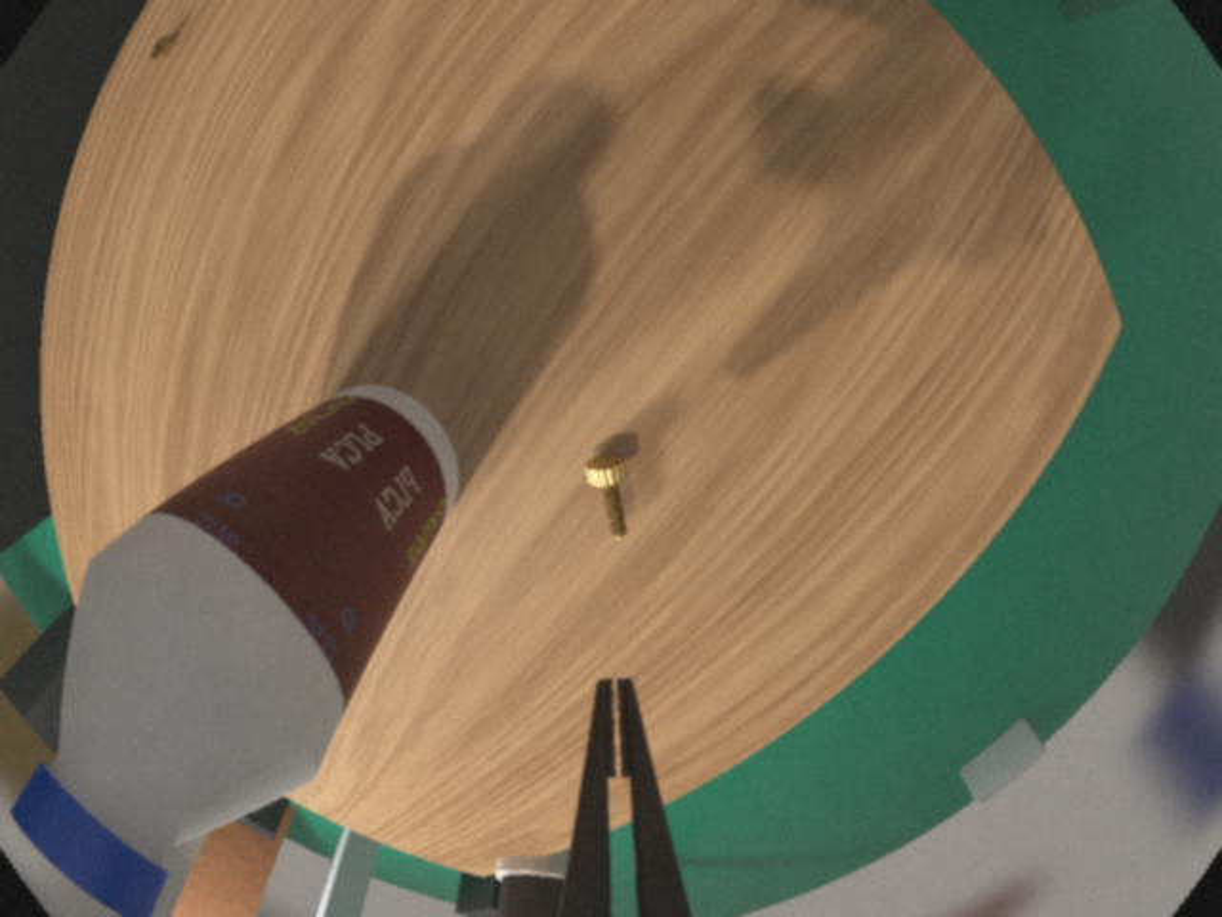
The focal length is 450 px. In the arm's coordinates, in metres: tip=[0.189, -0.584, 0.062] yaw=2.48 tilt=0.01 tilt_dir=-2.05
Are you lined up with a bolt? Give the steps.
Bolt: at (610, 476)
Where the gripper would land: (608, 513)
Error right in the picture ~ 0.001 m
Error up in the picture ~ 0.017 m
Picture right, in the arm's axes = (cos(yaw), sin(yaw)) = (cos(2.48), sin(2.48)) = (-0.789, 0.614)
Picture up, in the arm's axes = (-sin(yaw), cos(yaw)) = (-0.614, -0.789)
Move = error right * picture right + error up * picture up = 0.001 * (-0.789, 0.614) + 0.017 * (-0.614, -0.789) = (-0.011, -0.013) m
New position = tip + move = (0.189, -0.584) + (-0.011, -0.013) = (0.178, -0.597) m
Distance to move = sqrt((-0.011)**2 + (-0.013)**2) = 0.017 m
Lined up (within 0.02 m)? 0.017 < 0.02, so yes
